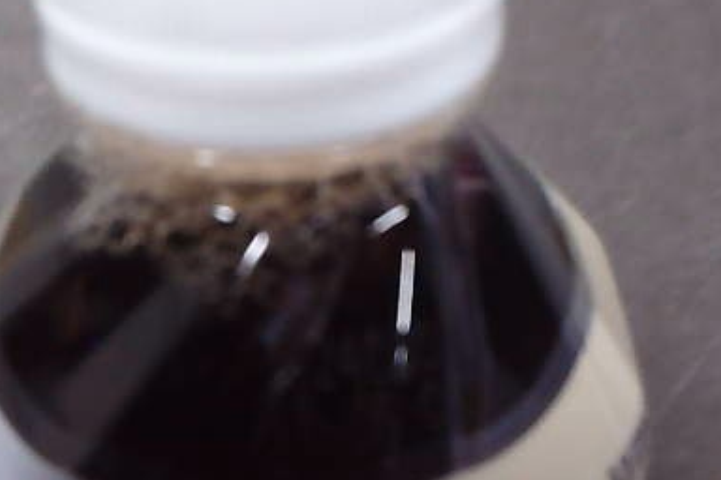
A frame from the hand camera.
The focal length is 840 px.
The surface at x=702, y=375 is 0.0 centimeters above the table.
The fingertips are 15.5 centimeters off the table.
